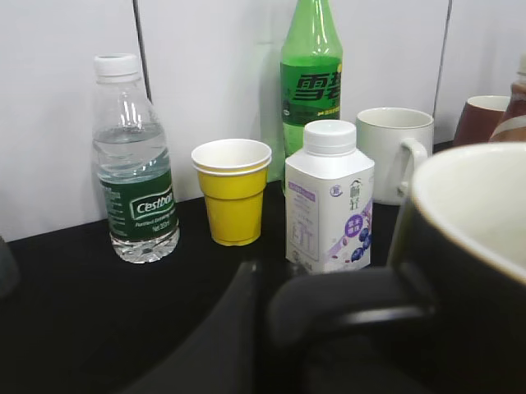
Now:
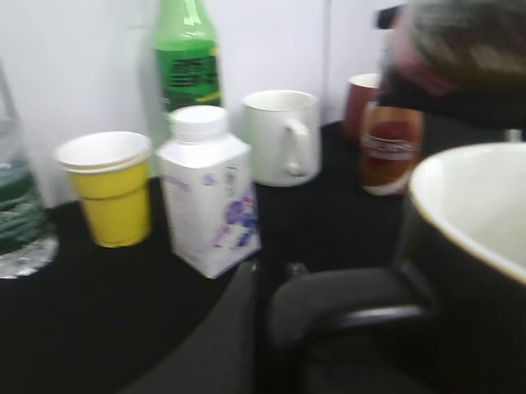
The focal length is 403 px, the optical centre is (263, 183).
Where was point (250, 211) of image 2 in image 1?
[367, 226]
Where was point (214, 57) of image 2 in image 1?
[339, 74]
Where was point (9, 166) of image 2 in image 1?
[153, 163]
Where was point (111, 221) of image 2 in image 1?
[231, 221]
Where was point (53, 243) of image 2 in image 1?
[176, 236]
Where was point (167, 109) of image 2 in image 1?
[286, 120]
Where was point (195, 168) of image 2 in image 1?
[323, 179]
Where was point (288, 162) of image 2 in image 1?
[401, 180]
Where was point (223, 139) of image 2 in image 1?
[350, 153]
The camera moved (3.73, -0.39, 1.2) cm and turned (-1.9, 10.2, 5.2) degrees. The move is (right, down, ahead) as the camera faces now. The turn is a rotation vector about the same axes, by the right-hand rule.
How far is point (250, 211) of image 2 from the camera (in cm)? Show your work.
Same point in image 1: (367, 226)
Lens distortion: small
Corrected for the turn = (367, 226) rotated by (1.9, -10.2, -5.2) degrees = (296, 205)
Parallax in x = 296 - 250 = 46 px
Pixels from centre = 296 - 263 = 33 px
Depth = (focal length · move right - pixels from centre · move ahead) / parallax = (403 · 3.73 - 33 · 1.2) / 46 = (1503.19 - 39.6) / 46 = 1463.59 / 46 = 31.8 cm
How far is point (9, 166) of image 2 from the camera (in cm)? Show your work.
Same point in image 1: (153, 163)
Lens distortion: small
Corrected for the turn = (153, 163) rotated by (1.9, -10.2, -5.2) degrees = (69, 162)
Parallax in x = 69 - 9 = 60 px
Pixels from centre = 69 - 263 = -194 px
Depth = (focal length · move right - pixels from centre · move ahead) / parallax = (403 · 3.73 - (-194) · 1.2) / 60 = (1503.19 - (-232.8)) / 60 = 1735.99 / 60 = 28.9 cm
